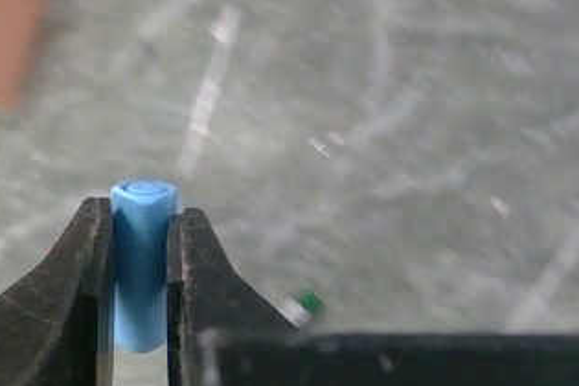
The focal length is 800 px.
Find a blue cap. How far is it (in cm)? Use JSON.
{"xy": [140, 263], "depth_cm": 14.3}
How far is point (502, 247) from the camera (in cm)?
34.5
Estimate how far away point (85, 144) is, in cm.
47.2
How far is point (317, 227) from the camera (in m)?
0.388
